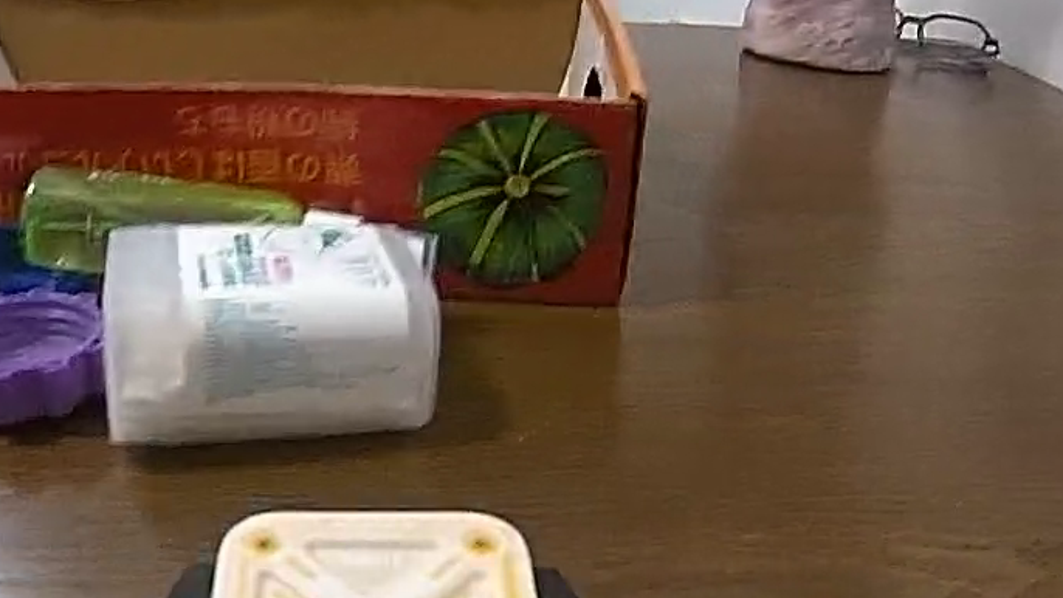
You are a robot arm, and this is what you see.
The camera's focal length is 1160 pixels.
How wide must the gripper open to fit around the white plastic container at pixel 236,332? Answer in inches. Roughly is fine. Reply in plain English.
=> To fit around the white plastic container at pixel 236,332, the fingers should spread 3 in.
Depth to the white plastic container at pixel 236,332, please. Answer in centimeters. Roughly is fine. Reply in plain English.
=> The white plastic container at pixel 236,332 lies at roughly 28 cm from the camera.
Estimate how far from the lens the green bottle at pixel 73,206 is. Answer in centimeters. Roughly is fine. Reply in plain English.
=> The range from the camera to the green bottle at pixel 73,206 is 35 cm.
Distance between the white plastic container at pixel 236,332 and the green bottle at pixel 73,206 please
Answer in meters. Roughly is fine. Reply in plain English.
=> The distance of the white plastic container at pixel 236,332 from the green bottle at pixel 73,206 is about 0.10 m.
